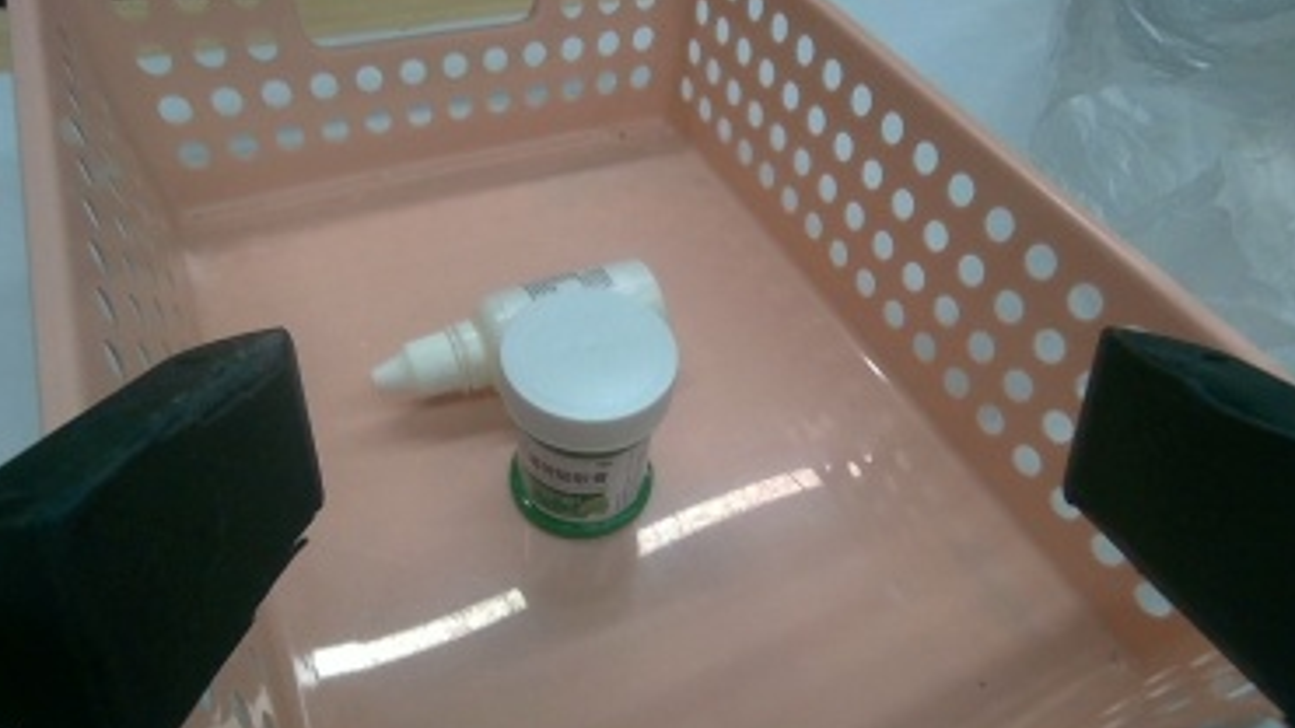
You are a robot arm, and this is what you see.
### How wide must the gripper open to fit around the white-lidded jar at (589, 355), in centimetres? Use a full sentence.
Side to side, the width of the white-lidded jar at (589, 355) is about 3.3 centimetres.

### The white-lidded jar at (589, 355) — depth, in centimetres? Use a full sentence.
From the viewpoint of this photo, the white-lidded jar at (589, 355) is 17.3 centimetres away.

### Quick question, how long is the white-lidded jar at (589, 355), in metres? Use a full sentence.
At its longest, the white-lidded jar at (589, 355) measures roughly 0.064 metres.

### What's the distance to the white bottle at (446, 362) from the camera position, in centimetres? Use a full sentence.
The camera is separated from the white bottle at (446, 362) by 20.8 centimetres.

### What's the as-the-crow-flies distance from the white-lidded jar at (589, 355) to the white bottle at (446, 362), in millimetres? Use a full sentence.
The distance separating the white-lidded jar at (589, 355) and the white bottle at (446, 362) is roughly 55 millimetres.

